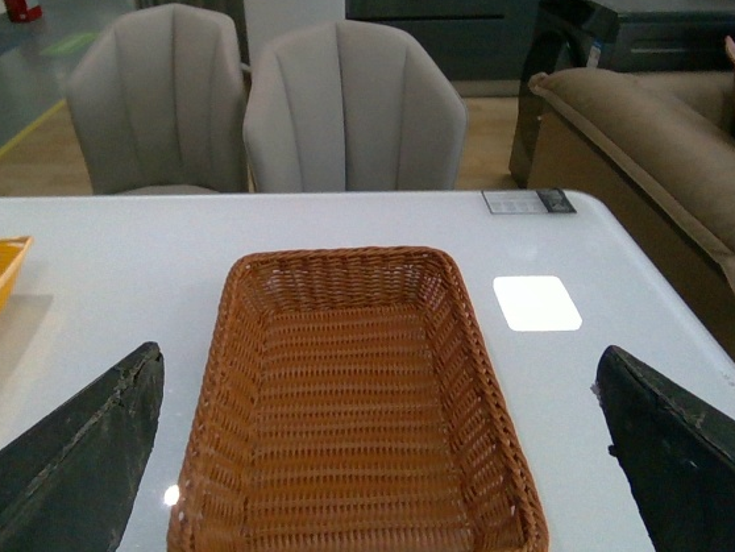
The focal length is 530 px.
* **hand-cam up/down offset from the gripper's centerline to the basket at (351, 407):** down by 30.7 centimeters
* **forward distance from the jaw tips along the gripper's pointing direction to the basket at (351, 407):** 26.7 centimeters
